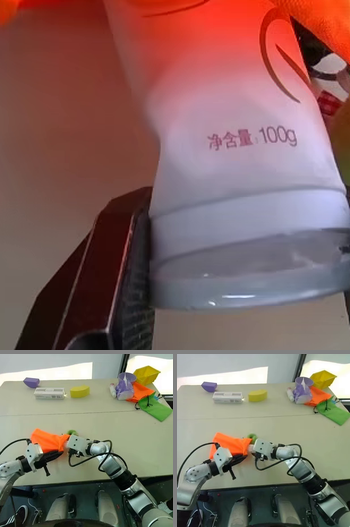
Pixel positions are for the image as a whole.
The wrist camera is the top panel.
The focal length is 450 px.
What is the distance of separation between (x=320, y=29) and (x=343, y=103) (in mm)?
54

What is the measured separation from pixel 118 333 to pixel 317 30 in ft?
0.215

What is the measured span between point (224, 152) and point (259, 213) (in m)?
0.013

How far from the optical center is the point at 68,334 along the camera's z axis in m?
0.058

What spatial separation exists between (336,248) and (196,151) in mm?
30

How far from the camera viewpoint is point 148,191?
9.2 cm

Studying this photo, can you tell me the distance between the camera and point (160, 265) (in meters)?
0.075

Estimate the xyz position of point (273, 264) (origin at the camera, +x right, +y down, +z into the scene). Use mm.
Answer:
(16, 14, 70)

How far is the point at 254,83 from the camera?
0.281 ft

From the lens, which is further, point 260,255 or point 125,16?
point 125,16

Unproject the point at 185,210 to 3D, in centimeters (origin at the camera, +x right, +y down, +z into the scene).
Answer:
(0.2, 0.6, 7.7)

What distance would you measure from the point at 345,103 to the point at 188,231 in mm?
81

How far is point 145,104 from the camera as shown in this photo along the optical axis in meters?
0.092

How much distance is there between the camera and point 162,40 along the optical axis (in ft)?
0.308

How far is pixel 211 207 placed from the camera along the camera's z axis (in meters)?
0.075

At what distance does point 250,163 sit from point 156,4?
0.141ft

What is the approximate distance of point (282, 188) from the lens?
76mm

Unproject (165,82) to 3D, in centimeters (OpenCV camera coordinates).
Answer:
(-0.2, -1.9, 9.0)

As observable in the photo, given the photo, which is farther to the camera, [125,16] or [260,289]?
[125,16]

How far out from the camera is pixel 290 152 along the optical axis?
7.9 cm
